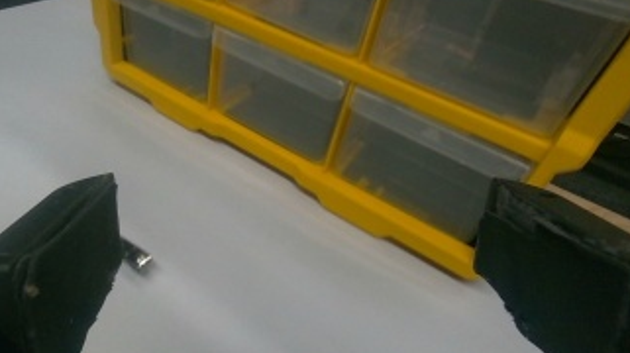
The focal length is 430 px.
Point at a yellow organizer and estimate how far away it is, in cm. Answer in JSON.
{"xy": [415, 67], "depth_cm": 26.2}
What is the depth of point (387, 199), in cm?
32.2
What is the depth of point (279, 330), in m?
0.261
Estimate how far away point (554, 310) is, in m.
0.072
